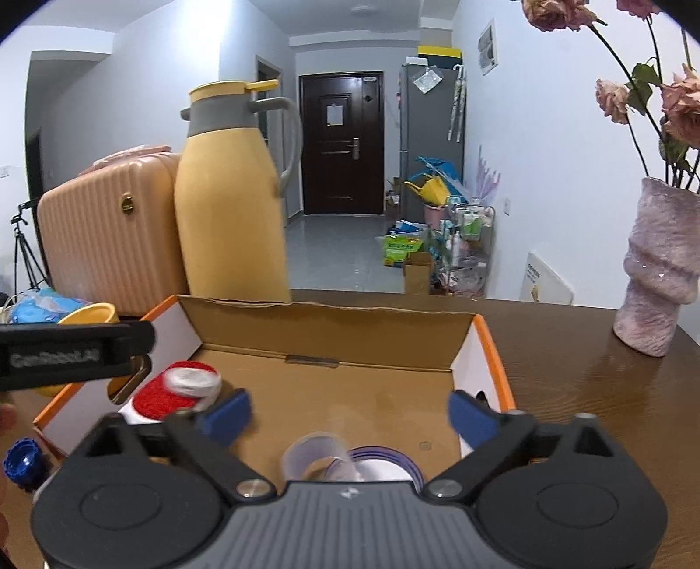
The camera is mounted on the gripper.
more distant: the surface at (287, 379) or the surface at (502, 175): surface at (502, 175)
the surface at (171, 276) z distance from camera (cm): 38.7
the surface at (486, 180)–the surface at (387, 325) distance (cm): 196.0
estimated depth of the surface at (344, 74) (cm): 346.4
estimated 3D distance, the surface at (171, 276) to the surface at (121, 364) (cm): 32.0
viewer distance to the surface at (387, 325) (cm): 31.1
